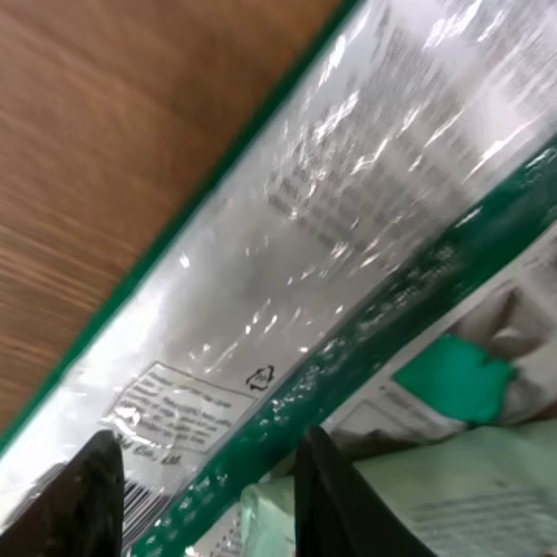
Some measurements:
Q1. Which side of the package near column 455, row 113 is its far side from the gripper, right or left, as the camera sees it?
A1. right

Q2. Going to the package after the pale green plastic packet near column 545, row 488, would the gripper head right or left?
A2. left

Q3. A stop to keep the pale green plastic packet near column 545, row 488 from being dragged toward the gripper should go on which side of the pale green plastic packet near column 545, row 488, right or left, in the camera's view?
A3. left

